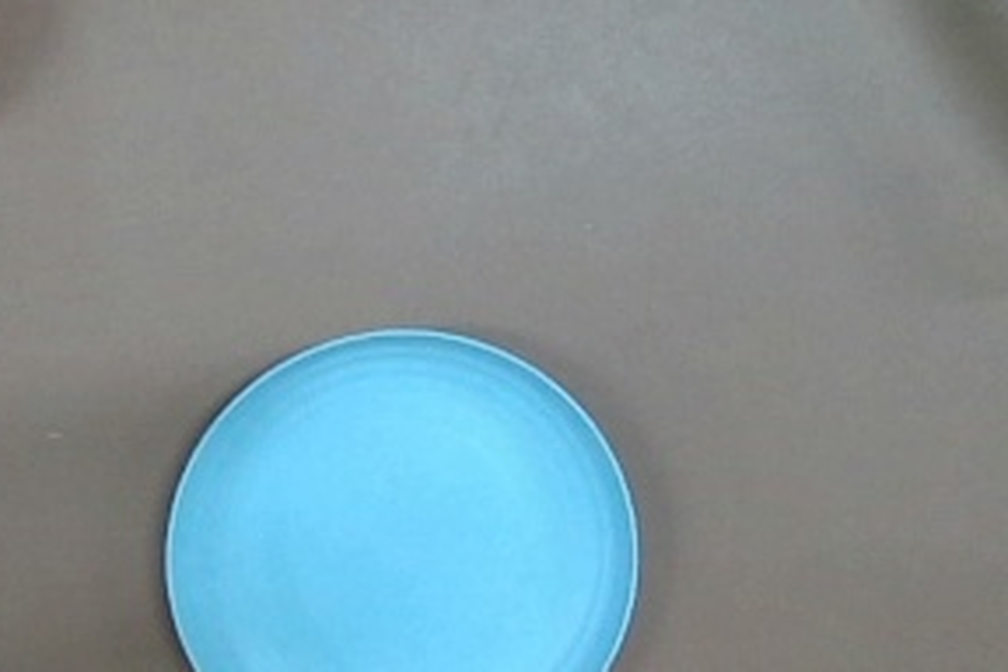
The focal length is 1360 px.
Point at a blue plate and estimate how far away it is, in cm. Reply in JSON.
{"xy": [404, 558], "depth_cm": 59.3}
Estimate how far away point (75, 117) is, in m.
0.561
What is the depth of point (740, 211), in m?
0.565
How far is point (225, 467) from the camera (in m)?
0.580
